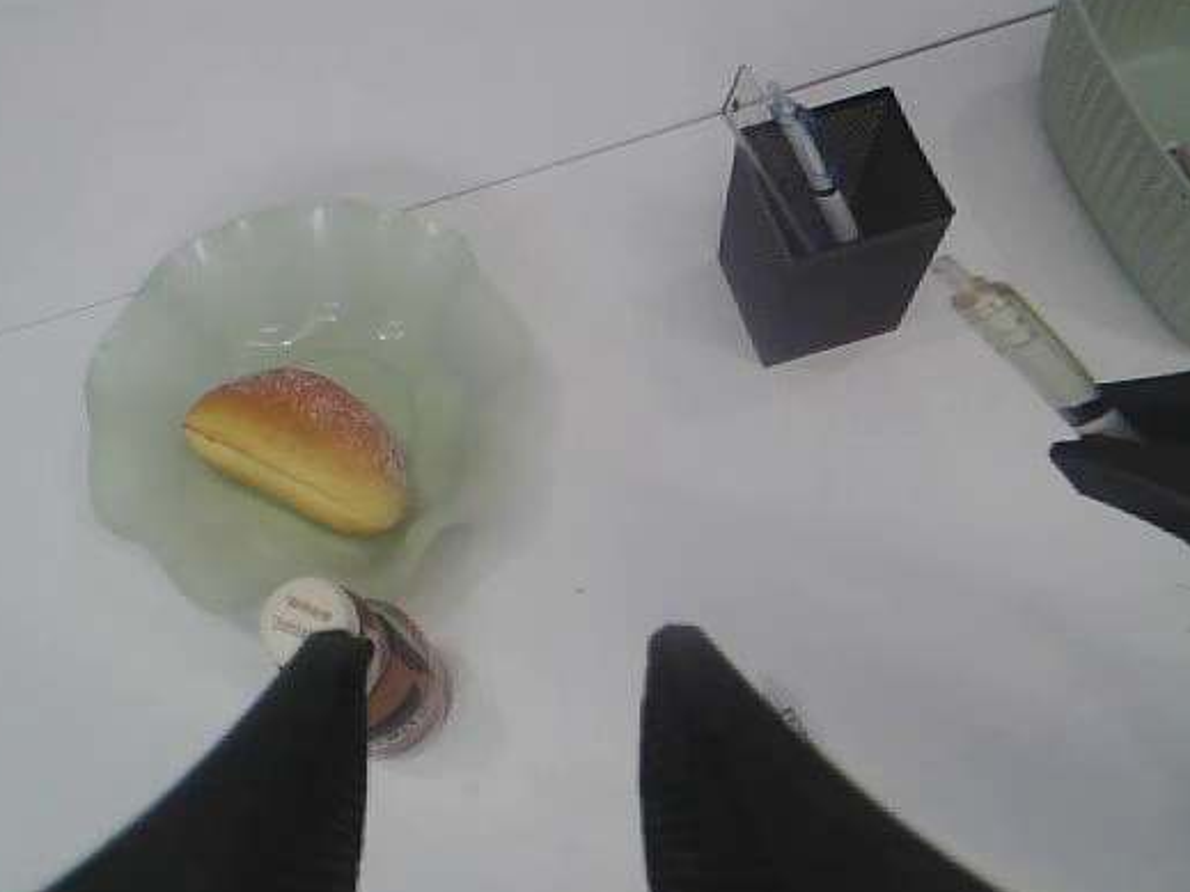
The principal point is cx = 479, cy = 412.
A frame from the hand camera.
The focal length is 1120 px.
### Hey, could you tell me where the bread sits relative to the gripper camera? Give me x, y, z in cm, with the axes defined as x forward, y left, z up.
[51.9, 8.9, -0.9]

